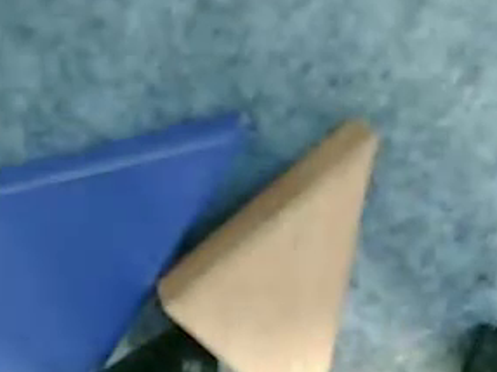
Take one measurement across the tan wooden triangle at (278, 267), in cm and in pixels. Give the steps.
Physical span ~ 2.1 cm
Endpoints: (195, 250), (348, 282)
Apparent span = sqrt((348 - 195)**2 + (282 - 250)**2) = 156 px
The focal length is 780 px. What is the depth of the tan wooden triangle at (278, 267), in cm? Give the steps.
Depth = focal length * physical span / apparent span = 780 * 2.1 / 156 = 10.5 cm
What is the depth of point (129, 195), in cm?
10.4
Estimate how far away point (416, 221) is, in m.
0.110
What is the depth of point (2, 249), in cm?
10.7
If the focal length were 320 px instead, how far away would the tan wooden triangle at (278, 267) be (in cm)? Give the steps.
Depth = focal length * physical span / apparent span = 320 * 2.1 / 156 = 4.3 cm
